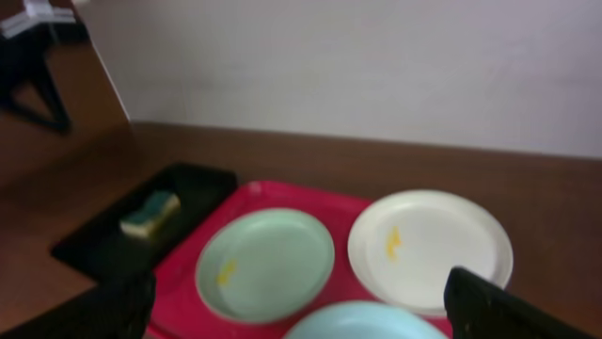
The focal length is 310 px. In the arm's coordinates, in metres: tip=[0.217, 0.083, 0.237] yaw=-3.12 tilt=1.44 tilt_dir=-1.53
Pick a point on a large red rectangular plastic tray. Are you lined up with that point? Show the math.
Large red rectangular plastic tray: pixel (182, 319)
Going straight down, the gripper lands: below the picture
Offset right in the picture: about -0.180 m
Offset up in the picture: about 0.152 m
Picture right, in the arm's axes = (cos(yaw), sin(yaw)) = (cos(-3.12), sin(-3.12)) = (-1.000, -0.022)
Picture up, in the arm's axes = (-sin(yaw), cos(yaw)) = (0.022, -1.000)
Move = offset right * picture right + offset up * picture up = -0.180 * (-1.000, -0.022) + 0.152 * (0.022, -1.000) = (0.183, -0.148) m
Target = tip + move = (0.217, 0.083) + (0.183, -0.148) = (0.400, -0.065) m
Distance to move = sqrt(0.183^2 + (-0.148)^2) = 0.235 m
Lined up (within 0.02 m)? 0.235 >= 0.02, so no
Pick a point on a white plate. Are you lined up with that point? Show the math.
White plate: pixel (425, 232)
Going straight down, the gripper lands: below the picture
Offset right in the picture: about 0.136 m
Offset up in the picture: about 0.240 m
Picture right, in the arm's axes = (cos(yaw), sin(yaw)) = (cos(-3.12), sin(-3.12)) = (-1.000, -0.022)
Picture up, in the arm's axes = (-sin(yaw), cos(yaw)) = (0.022, -1.000)
Move = offset right * picture right + offset up * picture up = 0.136 * (-1.000, -0.022) + 0.240 * (0.022, -1.000) = (-0.131, -0.243) m
Target = tip + move = (0.217, 0.083) + (-0.131, -0.243) = (0.086, -0.160) m
Distance to move = sqrt((-0.131)^2 + (-0.243)^2) = 0.276 m
Lined up (within 0.02 m)? 0.276 >= 0.02, so no
